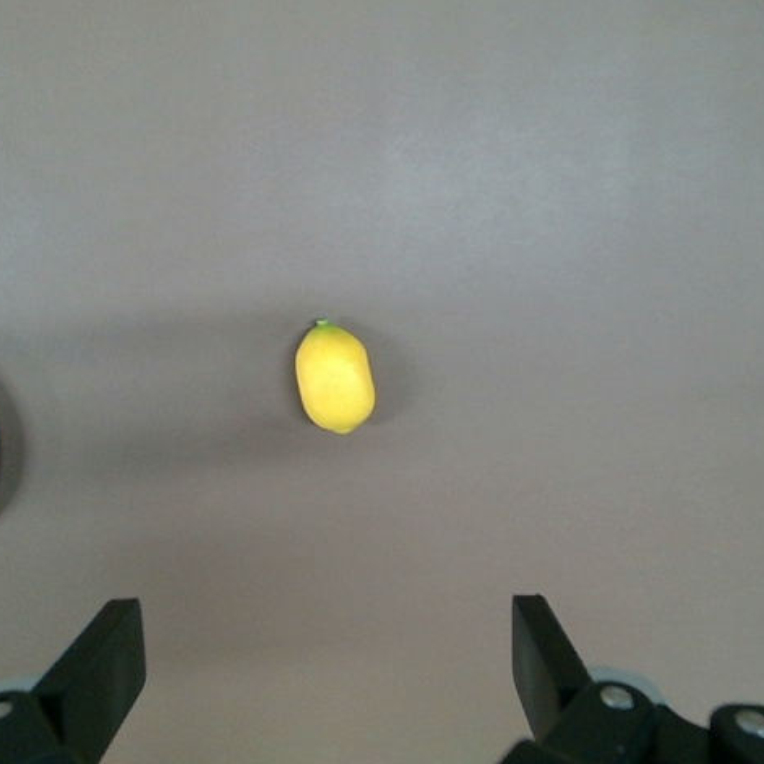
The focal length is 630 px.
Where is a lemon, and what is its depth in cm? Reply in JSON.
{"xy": [331, 367], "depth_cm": 49.3}
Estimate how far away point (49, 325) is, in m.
0.54
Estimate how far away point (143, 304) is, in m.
0.53
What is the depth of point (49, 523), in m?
0.57
